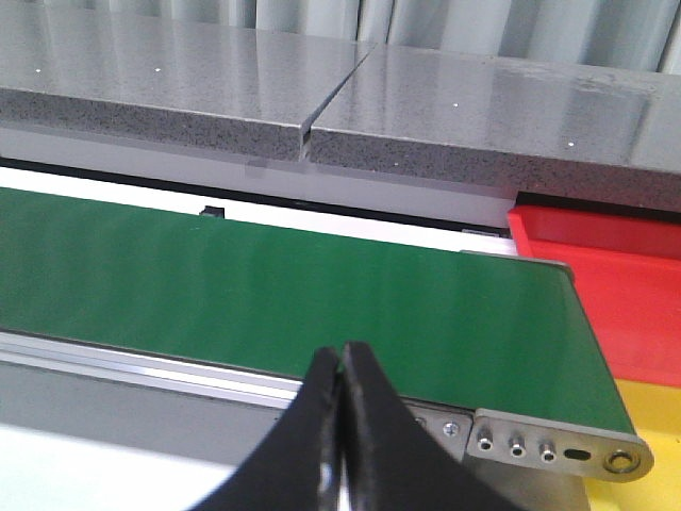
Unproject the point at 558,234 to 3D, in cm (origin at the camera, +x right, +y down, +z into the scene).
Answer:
(22.4, -0.9, 53.5)

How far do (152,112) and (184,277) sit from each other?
0.930 feet

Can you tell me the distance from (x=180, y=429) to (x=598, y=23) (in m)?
1.166

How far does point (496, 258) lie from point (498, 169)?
16.5cm

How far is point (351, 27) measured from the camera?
1133mm

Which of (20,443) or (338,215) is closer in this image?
(20,443)

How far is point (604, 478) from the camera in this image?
0.805 ft

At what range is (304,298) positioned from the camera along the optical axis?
0.313m

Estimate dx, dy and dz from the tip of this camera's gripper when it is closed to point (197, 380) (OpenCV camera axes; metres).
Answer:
(-0.073, 0.037, 0.146)

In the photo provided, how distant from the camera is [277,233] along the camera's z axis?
378 mm

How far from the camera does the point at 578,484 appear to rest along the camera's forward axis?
27.2 cm

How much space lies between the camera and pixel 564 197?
522mm

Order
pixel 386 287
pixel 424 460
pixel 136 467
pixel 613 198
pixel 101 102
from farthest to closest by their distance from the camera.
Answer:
pixel 101 102, pixel 613 198, pixel 386 287, pixel 136 467, pixel 424 460

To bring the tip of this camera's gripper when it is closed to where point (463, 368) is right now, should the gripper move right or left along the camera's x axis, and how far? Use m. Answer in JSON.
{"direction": "right", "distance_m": 0.062}

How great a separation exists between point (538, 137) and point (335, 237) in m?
0.290

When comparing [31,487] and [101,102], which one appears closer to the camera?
[31,487]

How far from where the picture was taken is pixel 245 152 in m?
0.544

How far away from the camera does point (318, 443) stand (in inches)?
2.98

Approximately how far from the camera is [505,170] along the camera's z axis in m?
0.507

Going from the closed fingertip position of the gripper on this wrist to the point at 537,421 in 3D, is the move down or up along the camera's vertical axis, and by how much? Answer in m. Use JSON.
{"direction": "down", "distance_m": 0.049}

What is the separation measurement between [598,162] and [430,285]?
10.34 inches

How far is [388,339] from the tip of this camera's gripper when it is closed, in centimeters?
17.3

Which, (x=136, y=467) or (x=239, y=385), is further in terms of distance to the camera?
(x=136, y=467)

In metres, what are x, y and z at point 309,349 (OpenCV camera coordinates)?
(-0.015, 0.056, 0.274)

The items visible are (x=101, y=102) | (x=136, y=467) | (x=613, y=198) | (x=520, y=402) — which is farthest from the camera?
(x=101, y=102)

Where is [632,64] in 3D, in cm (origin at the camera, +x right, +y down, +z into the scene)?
(60.0, -36.3, 107.5)

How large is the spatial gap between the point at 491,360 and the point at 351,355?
0.634 ft
